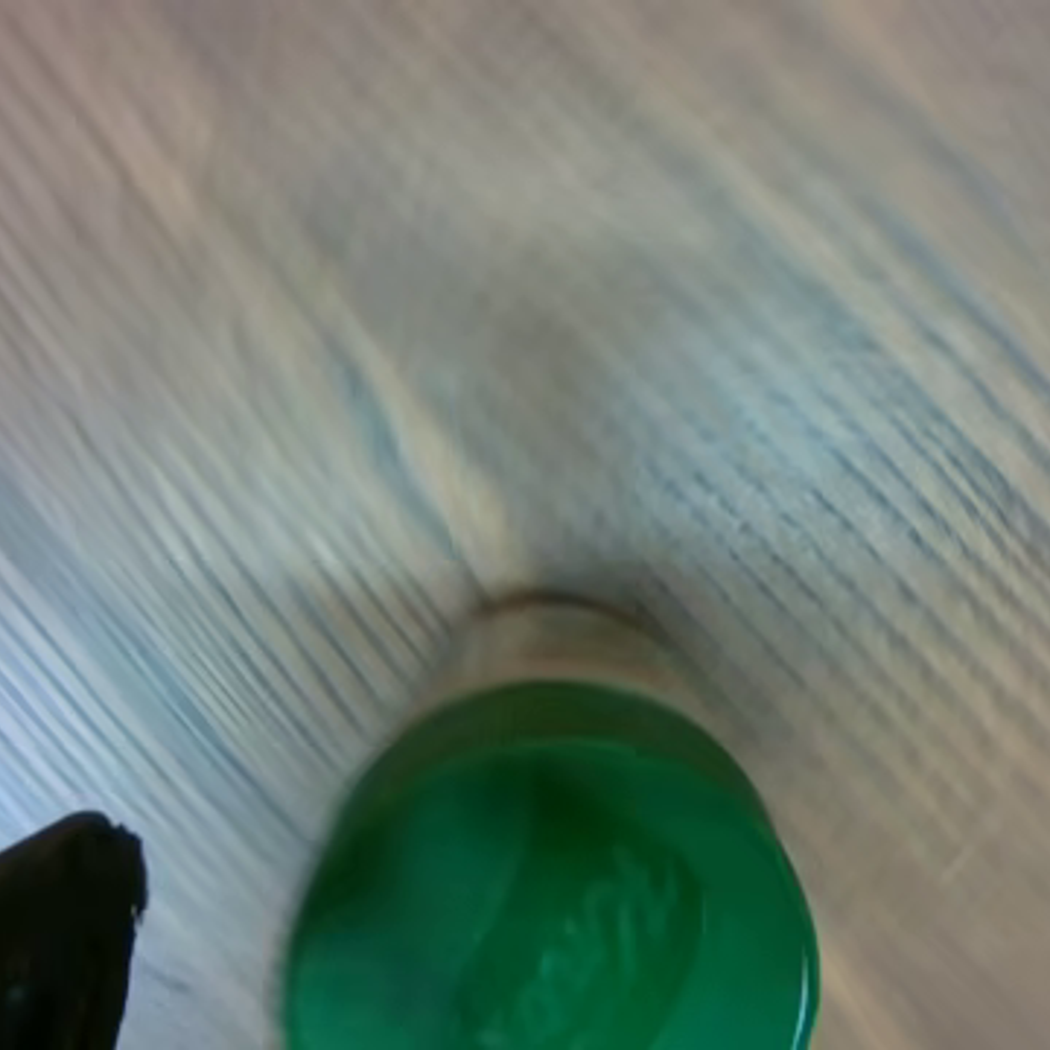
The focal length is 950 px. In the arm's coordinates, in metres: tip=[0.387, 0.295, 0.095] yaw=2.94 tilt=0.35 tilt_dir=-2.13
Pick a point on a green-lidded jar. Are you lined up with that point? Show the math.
Green-lidded jar: pixel (555, 908)
Spot straight below the gripper: (611, 815)
Error right in the picture ≈ -0.006 m
Error up in the picture ≈ -0.010 m
Picture right, in the arm's axes = (cos(yaw), sin(yaw)) = (cos(2.94), sin(2.94)) = (-0.980, 0.200)
Picture up, in the arm's axes = (-sin(yaw), cos(yaw)) = (-0.200, -0.980)
Move = error right × picture right + error up × picture up = -0.006 × (-0.980, 0.200) + (-0.010) × (-0.200, -0.980) = (0.008, 0.009) m
Goal = tip + move = (0.387, 0.295) + (0.008, 0.009) = (0.395, 0.304) m
Distance to move = √(0.008² + 0.009²) = 0.012 m
Lined up (within 0.02 m)? 0.012 < 0.02, so yes
